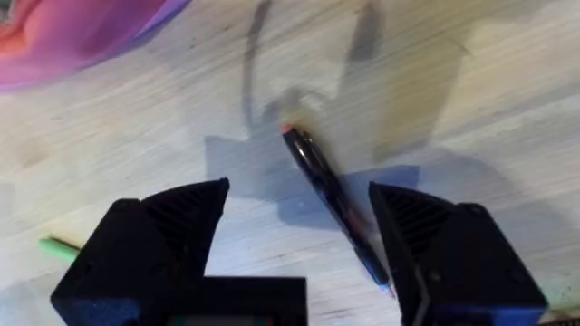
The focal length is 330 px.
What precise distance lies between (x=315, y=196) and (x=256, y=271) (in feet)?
0.276

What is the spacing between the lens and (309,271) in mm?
252

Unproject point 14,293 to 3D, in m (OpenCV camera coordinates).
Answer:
(-0.276, 0.135, 0.328)

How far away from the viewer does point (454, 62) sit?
18.2 centimetres

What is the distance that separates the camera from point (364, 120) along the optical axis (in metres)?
0.202

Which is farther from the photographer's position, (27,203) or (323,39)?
(27,203)

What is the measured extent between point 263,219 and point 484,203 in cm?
14.7

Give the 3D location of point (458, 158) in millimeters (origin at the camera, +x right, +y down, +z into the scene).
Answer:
(99, 0, 201)

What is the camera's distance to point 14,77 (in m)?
0.165

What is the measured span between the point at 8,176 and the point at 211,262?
7.15 inches

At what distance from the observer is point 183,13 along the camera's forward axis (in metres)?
0.197

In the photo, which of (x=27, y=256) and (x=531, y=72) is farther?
(x=27, y=256)

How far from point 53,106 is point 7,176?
88mm

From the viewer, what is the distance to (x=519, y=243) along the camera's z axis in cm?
21.4

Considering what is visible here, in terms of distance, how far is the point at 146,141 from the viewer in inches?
9.26

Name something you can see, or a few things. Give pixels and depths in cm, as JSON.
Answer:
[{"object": "slim black pen", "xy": [335, 204], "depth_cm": 21.7}]

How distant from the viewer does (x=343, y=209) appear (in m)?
0.219

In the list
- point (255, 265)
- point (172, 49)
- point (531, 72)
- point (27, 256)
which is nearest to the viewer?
point (531, 72)
